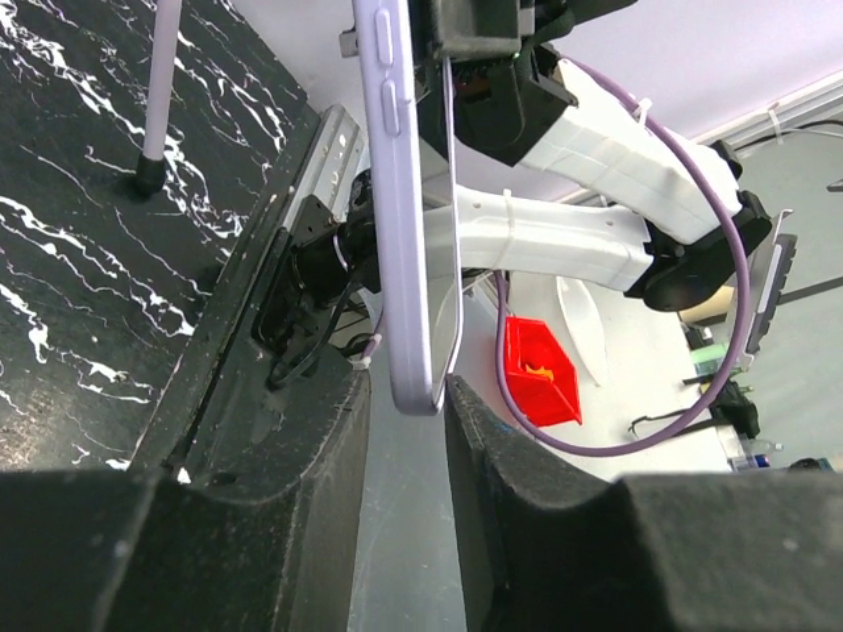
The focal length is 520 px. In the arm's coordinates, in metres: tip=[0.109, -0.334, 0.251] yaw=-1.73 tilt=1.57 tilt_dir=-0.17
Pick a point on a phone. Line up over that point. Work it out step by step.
Phone: at (423, 290)
Where the gripper would land: (32, 529)
Offset right in the image ≈ -0.023 m (measured parallel to the ground, though from here the point appears right of the landing spot)
Offset up in the image ≈ 0.006 m
Image right, in the arm's axes = (cos(yaw), sin(yaw)) = (cos(-1.73), sin(-1.73)) = (-0.159, -0.987)
Image up, in the arm's axes = (-sin(yaw), cos(yaw)) = (0.987, -0.159)
Move = offset right · image right + offset up · image up = -0.023 · (-0.159, -0.987) + 0.006 · (0.987, -0.159) = (0.010, 0.022) m
Goal = tip + move = (0.109, -0.334) + (0.010, 0.022) = (0.119, -0.312) m
Length of the move = √(0.010² + 0.022²) = 0.024 m
Lined up before the move (within 0.02 m)? 0.024 ≥ 0.02, so no
